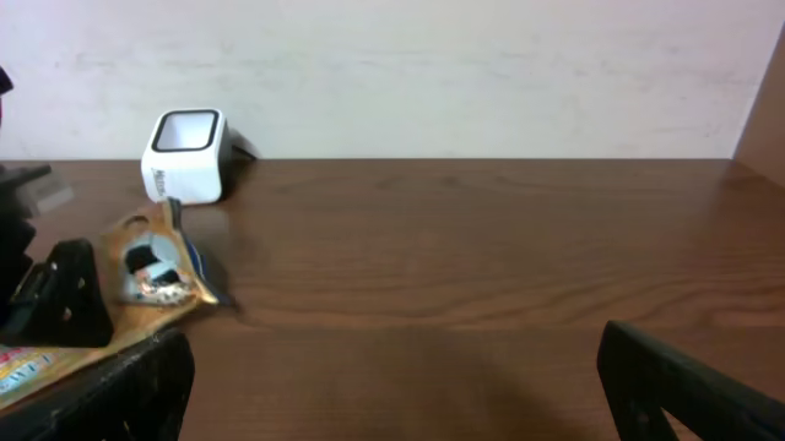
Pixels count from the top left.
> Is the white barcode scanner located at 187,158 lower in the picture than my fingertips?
no
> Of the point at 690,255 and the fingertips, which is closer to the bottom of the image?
the fingertips
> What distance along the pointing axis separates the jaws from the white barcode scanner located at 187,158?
37.4 cm
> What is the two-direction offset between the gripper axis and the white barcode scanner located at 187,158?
23.7 cm left, then 5.6 cm down
